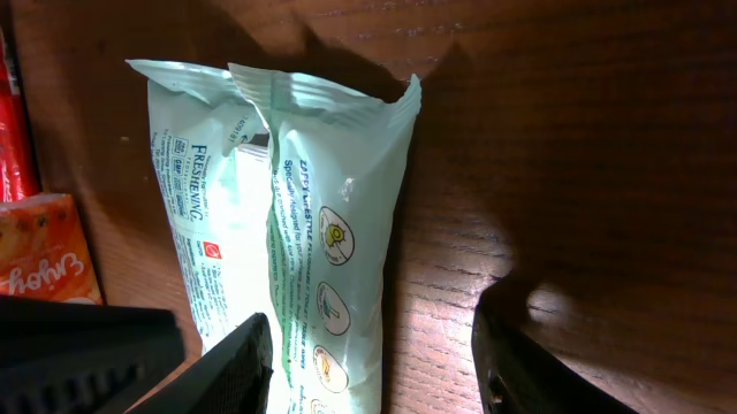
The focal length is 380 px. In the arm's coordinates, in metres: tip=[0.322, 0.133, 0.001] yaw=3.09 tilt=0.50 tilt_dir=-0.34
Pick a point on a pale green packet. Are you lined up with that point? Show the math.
Pale green packet: at (341, 132)
Spot straight below the gripper: (364, 342)
Error right in the image ≈ -0.004 m
Error up in the image ≈ 0.052 m
Image right, in the arm's axes = (cos(yaw), sin(yaw)) = (cos(3.09), sin(3.09)) = (-0.999, 0.052)
Image up, in the arm's axes = (-sin(yaw), cos(yaw)) = (-0.052, -0.999)
Move = error right × image right + error up × image up = -0.004 × (-0.999, 0.052) + 0.052 × (-0.052, -0.999) = (0.001, -0.052) m
Target = tip + move = (0.322, 0.133) + (0.001, -0.052) = (0.323, 0.081) m
Length of the move = √(0.001² + (-0.052)²) = 0.052 m
Lined up (within 0.02 m)? 0.052 ≥ 0.02, so no
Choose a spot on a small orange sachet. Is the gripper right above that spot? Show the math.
Small orange sachet: at (47, 271)
Spot straight below the gripper: (364, 342)
Error right in the image ≈ -0.168 m
Error up in the image ≈ -0.021 m (measured in the arm's xy plane; from this camera angle, the point appears above the landing spot)
Image right, in the arm's axes = (cos(yaw), sin(yaw)) = (cos(3.09), sin(3.09)) = (-0.999, 0.052)
Image up, in the arm's axes = (-sin(yaw), cos(yaw)) = (-0.052, -0.999)
Move = error right × image right + error up × image up = -0.168 × (-0.999, 0.052) + (-0.021) × (-0.052, -0.999) = (0.169, 0.012) m
Target = tip + move = (0.322, 0.133) + (0.169, 0.012) = (0.491, 0.145) m
Length of the move = √(0.169² + 0.012²) = 0.169 m
Lined up (within 0.02 m)? 0.169 ≥ 0.02, so no
